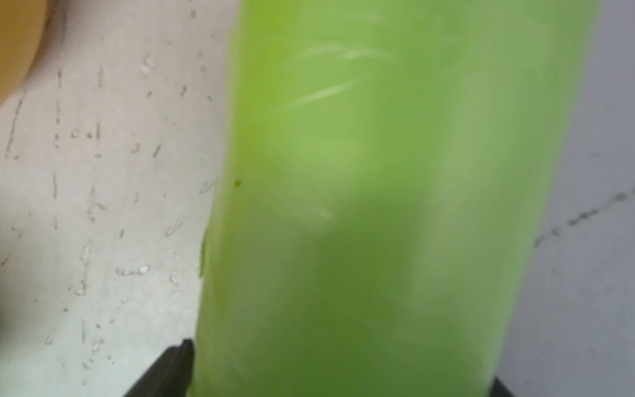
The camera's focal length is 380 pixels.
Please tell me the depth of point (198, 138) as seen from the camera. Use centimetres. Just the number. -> 9.7
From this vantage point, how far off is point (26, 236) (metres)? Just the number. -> 0.113
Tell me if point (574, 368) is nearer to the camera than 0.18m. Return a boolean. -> True
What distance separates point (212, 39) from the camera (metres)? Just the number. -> 0.090
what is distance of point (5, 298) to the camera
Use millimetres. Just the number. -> 120
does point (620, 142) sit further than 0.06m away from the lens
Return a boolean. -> True
